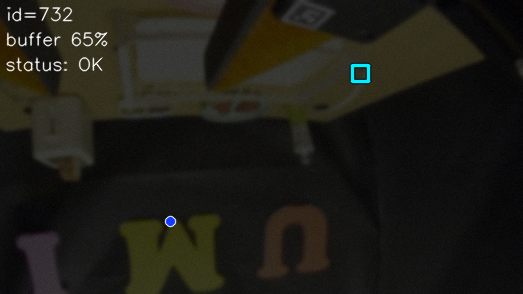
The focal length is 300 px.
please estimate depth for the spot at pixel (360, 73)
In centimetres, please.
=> 68.1 centimeters
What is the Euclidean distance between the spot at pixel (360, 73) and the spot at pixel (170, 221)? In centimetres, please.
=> 78.8 centimeters
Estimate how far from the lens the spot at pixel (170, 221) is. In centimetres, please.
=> 92.5 centimeters
